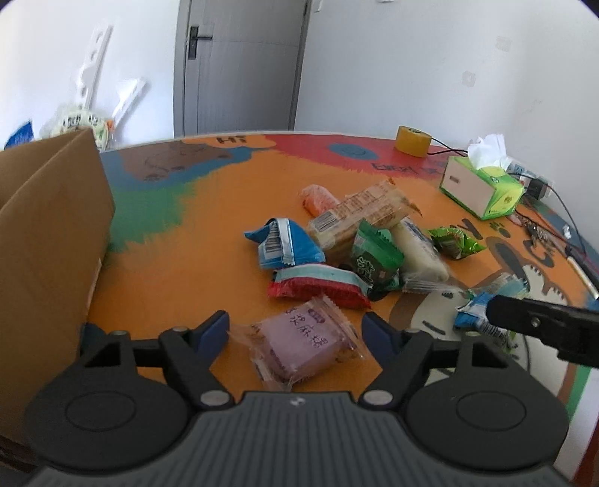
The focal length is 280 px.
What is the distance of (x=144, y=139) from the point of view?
1.539 m

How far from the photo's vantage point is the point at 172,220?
0.244 metres

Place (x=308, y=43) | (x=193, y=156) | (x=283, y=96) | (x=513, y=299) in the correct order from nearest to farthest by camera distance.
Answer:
(x=513, y=299), (x=193, y=156), (x=308, y=43), (x=283, y=96)

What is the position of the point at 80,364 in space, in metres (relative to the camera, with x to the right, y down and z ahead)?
(-0.067, 0.035, 0.062)

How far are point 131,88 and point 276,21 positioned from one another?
103.7 centimetres

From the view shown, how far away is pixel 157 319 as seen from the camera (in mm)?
158

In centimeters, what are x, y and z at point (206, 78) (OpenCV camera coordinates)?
(-58.3, -111.1, 148.8)

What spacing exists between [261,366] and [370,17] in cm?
151.4

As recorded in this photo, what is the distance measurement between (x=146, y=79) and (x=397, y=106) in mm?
1463

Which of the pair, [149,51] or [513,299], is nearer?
[513,299]

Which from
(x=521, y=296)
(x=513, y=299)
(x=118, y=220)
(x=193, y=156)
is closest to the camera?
(x=513, y=299)

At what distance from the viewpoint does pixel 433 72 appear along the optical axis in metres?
0.803

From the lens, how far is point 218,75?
1.507m

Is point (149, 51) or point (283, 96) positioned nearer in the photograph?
point (149, 51)

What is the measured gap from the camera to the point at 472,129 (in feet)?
2.413

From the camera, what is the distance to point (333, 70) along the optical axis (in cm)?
136.2

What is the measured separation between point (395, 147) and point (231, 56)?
1509 mm

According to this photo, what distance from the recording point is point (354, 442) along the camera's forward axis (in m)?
0.046

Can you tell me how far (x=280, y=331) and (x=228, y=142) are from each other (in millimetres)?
395

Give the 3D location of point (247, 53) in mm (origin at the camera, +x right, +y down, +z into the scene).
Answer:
(-326, -1299, 1485)

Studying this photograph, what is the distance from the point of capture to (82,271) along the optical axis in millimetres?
126

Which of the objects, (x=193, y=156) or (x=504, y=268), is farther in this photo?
(x=193, y=156)

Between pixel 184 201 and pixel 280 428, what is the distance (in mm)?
268
